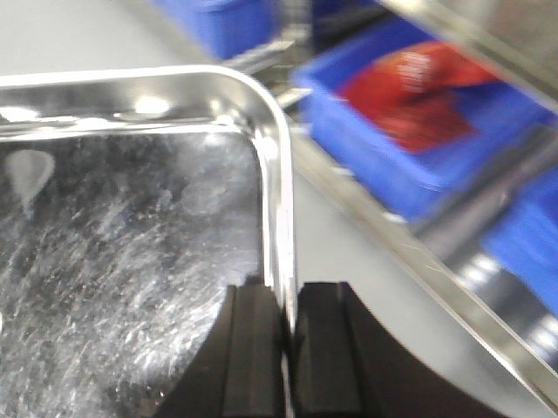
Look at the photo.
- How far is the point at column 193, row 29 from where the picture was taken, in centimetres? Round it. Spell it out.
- one hundred twenty-one centimetres
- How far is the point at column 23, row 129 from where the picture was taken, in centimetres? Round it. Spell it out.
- eighteen centimetres
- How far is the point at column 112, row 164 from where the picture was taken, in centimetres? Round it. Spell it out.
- seventeen centimetres
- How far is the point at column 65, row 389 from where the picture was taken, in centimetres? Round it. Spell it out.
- fifteen centimetres
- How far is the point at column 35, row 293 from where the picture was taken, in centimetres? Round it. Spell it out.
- sixteen centimetres
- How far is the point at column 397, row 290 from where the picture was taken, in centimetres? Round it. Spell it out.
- one hundred three centimetres
